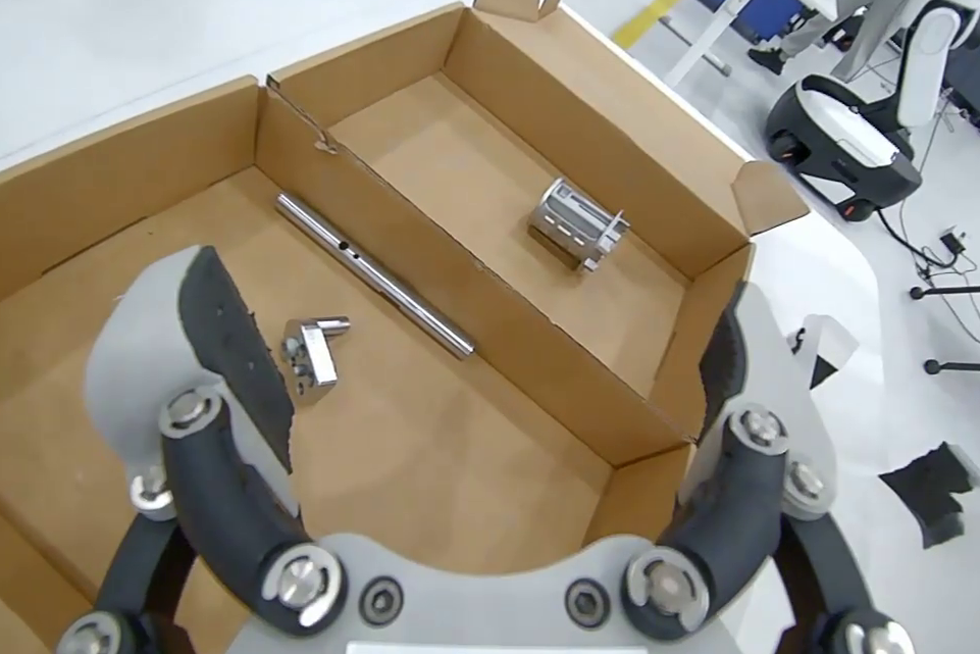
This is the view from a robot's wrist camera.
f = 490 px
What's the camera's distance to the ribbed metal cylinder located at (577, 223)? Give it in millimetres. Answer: Estimated at 357 mm.
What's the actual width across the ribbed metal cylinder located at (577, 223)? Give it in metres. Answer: I'd put it at 0.042 m.
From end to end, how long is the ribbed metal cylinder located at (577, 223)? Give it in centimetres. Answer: 6.4 cm.
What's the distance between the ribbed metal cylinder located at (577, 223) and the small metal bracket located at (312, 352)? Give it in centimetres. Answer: approx 20.6 cm
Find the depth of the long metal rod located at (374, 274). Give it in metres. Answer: It's about 0.295 m away.
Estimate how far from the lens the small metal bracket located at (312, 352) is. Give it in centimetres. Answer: Somewhere near 23.9 cm.
